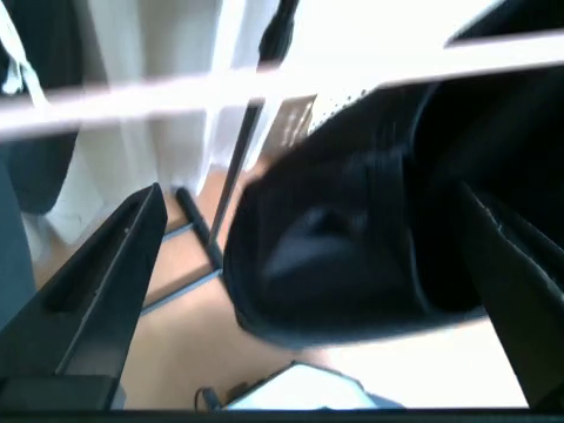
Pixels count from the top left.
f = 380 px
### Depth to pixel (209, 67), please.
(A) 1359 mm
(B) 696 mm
(B)

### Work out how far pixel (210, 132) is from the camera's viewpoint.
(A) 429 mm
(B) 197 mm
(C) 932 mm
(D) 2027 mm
(C)

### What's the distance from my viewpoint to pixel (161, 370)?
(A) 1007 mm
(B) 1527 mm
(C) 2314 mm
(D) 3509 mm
(A)

